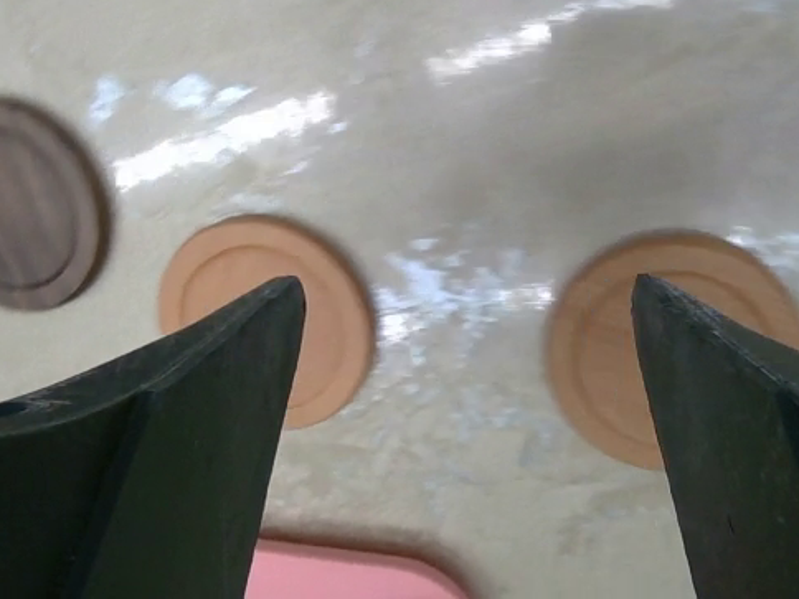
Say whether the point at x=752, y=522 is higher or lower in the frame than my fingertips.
lower
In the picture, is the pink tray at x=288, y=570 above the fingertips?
no
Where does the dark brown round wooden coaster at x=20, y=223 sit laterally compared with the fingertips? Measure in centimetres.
18.5 centimetres to the left
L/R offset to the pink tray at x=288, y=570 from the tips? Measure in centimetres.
8.0 centimetres to the left
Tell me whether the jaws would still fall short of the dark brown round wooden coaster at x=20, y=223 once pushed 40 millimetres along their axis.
yes
